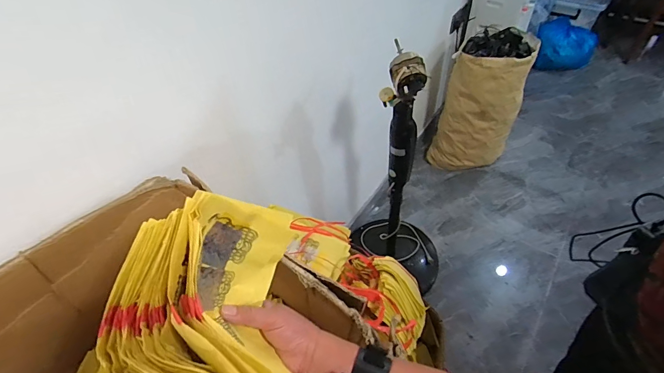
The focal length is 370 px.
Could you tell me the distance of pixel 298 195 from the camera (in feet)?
3.86

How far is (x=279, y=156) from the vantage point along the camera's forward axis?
1.01m

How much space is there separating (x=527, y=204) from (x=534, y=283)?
44.3 cm

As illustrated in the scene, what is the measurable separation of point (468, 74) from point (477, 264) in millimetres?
761

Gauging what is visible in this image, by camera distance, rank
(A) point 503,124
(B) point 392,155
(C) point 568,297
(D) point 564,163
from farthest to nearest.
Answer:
(D) point 564,163 > (A) point 503,124 > (C) point 568,297 > (B) point 392,155

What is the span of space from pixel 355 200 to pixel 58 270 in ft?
3.83

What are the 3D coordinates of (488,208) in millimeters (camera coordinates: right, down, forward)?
(736, 101, 1743)

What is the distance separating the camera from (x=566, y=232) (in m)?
1.60

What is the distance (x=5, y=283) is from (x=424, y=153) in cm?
181.8

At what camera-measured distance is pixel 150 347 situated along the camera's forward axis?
310 millimetres

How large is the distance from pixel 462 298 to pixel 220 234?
1275 mm

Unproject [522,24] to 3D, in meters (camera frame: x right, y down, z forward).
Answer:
(0.892, -0.759, 1.726)

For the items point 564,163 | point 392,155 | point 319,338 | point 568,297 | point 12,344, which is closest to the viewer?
point 319,338

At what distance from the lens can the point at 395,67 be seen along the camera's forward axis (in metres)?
0.84

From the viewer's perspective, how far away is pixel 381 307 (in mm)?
637

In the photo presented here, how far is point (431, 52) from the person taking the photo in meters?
1.68

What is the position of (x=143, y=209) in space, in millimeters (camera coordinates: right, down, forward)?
(-303, 36, 601)

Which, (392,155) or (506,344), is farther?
(506,344)

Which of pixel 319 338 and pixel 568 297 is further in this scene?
pixel 568 297

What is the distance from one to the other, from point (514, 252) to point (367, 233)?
2.104ft

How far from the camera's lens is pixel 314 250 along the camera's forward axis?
750 mm

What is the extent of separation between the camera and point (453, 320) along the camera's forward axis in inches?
55.00

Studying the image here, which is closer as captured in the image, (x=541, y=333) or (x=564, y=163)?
(x=541, y=333)
